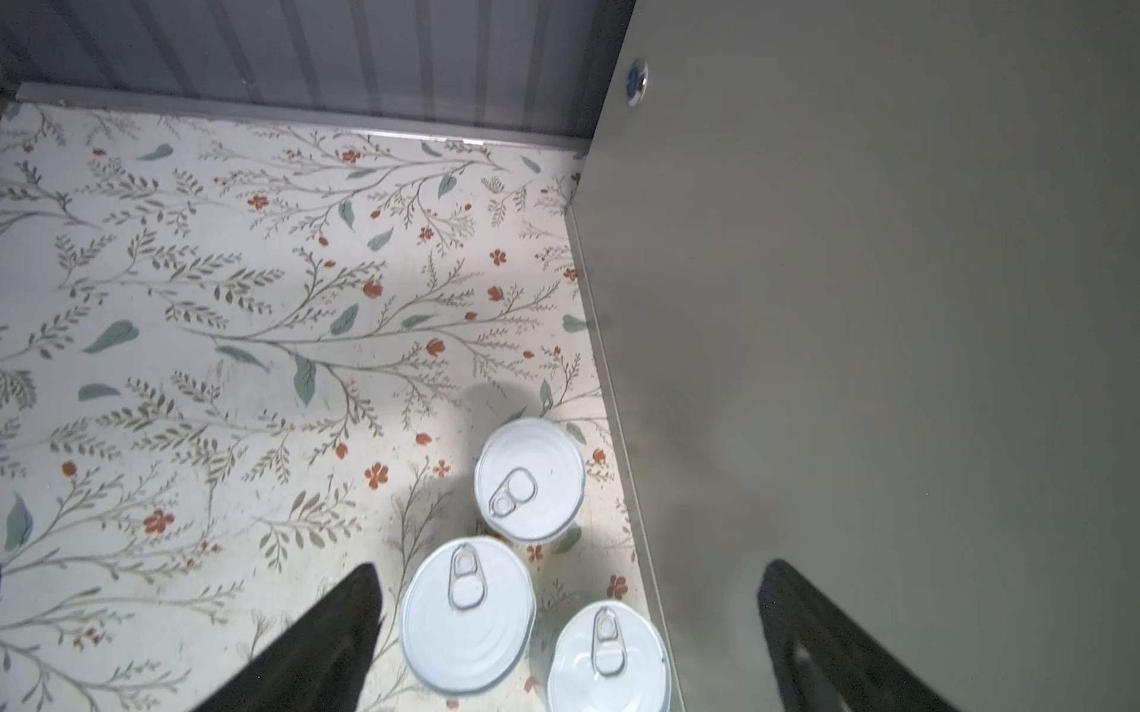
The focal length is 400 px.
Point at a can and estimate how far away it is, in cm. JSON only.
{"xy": [532, 466], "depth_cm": 26.8}
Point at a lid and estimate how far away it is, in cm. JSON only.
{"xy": [469, 599], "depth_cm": 23.1}
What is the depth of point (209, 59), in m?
0.377
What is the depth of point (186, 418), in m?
0.280
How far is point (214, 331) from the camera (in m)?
0.306
